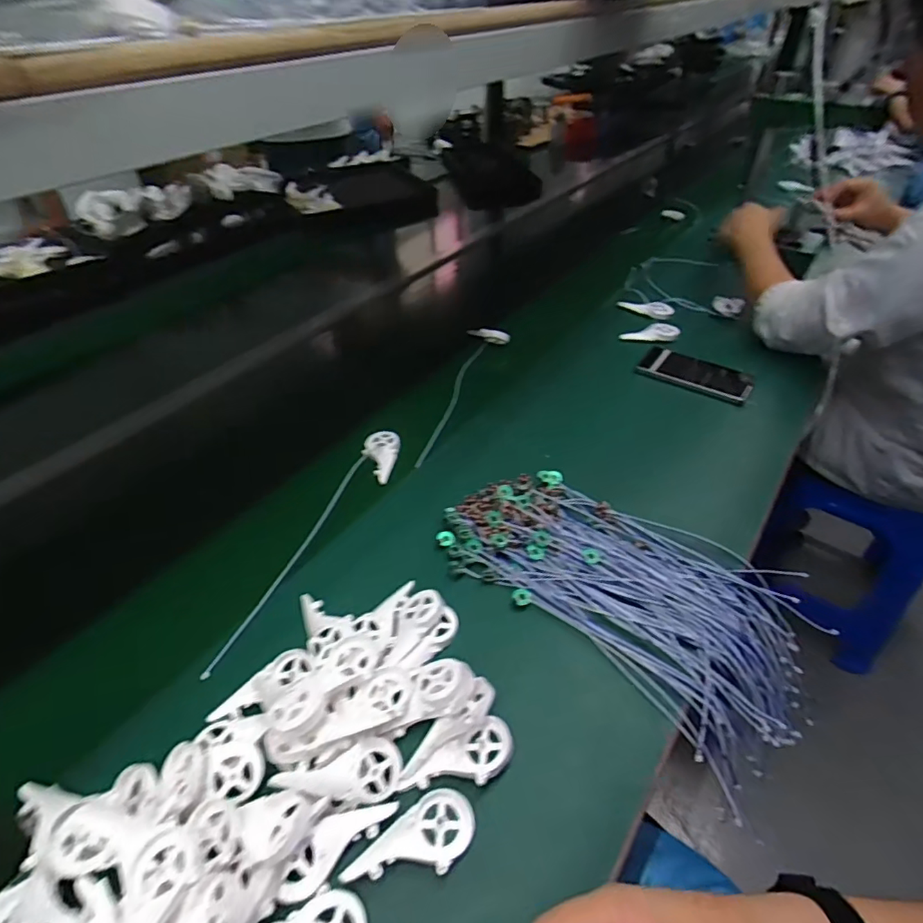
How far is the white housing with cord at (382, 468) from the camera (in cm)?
61.8
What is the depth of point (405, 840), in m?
0.37
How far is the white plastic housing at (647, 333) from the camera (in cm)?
91.8
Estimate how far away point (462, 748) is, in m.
0.41
